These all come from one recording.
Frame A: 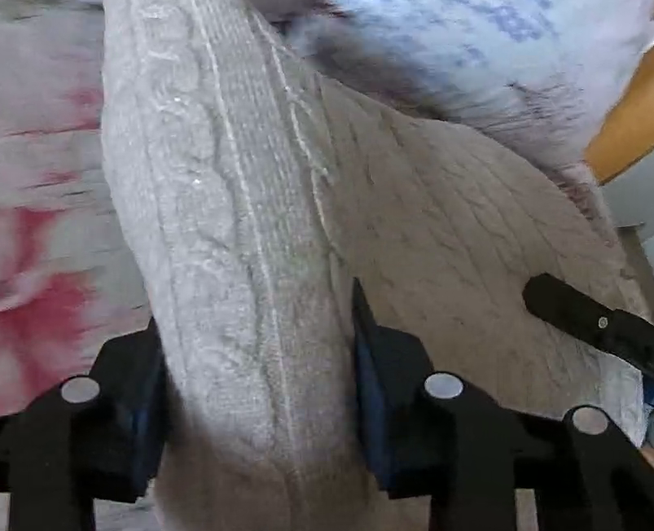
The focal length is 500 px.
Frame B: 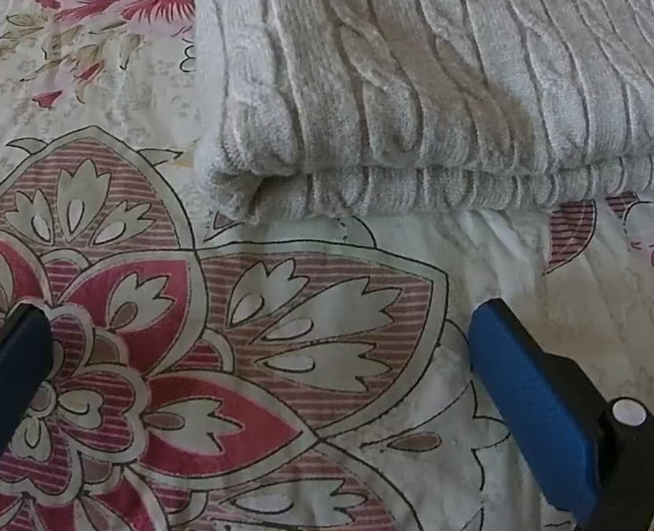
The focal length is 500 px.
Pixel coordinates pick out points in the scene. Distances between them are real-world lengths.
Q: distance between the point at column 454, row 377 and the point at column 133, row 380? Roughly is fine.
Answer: 7cm
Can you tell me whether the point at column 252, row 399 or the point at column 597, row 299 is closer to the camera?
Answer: The point at column 252, row 399
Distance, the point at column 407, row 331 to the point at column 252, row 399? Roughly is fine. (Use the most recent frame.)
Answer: 4cm
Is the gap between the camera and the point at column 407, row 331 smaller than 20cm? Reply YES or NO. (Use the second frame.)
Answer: YES
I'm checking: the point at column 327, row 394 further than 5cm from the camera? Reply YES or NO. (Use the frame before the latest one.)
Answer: YES
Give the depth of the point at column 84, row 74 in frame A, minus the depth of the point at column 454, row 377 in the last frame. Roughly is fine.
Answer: 7cm
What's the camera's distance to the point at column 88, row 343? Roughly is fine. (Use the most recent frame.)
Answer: 11cm
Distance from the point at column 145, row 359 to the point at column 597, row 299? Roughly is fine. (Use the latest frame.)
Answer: 12cm
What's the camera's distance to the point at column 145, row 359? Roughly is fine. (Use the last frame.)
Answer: 11cm
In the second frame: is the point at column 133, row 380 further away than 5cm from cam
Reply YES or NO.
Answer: YES
